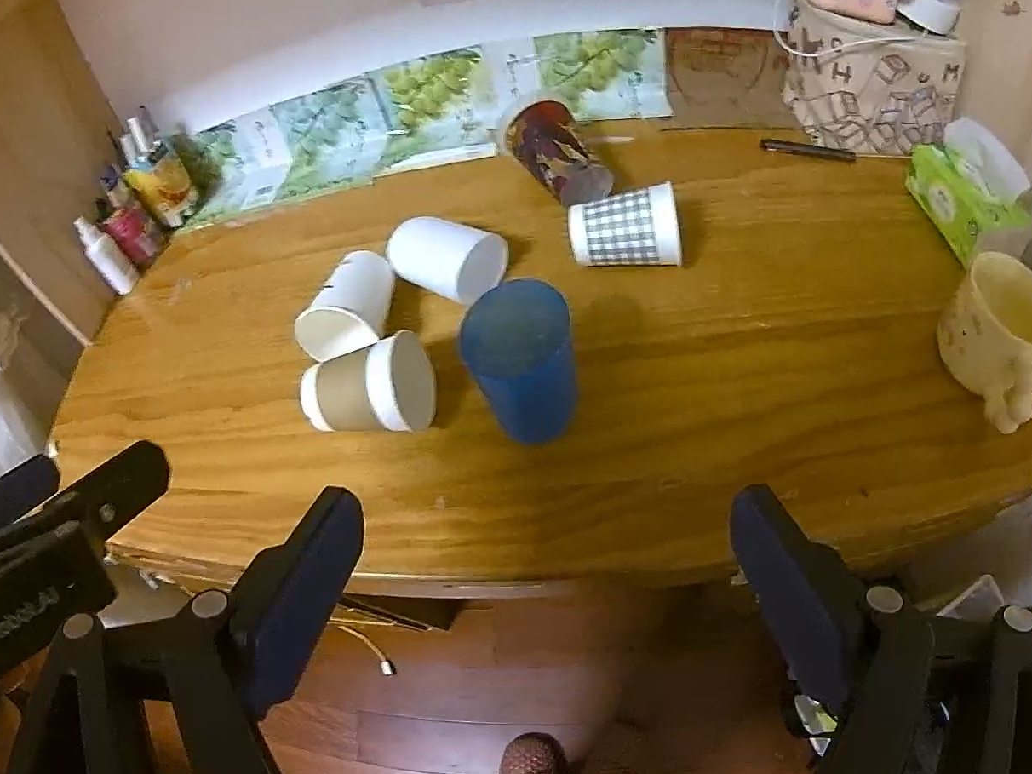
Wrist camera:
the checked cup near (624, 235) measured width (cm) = 5.9
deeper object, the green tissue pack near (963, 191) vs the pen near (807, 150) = pen
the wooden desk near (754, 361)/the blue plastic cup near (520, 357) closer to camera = blue plastic cup
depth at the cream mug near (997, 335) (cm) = 27.0
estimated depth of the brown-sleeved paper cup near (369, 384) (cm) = 33.4
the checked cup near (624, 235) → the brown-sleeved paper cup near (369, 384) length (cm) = 22.1
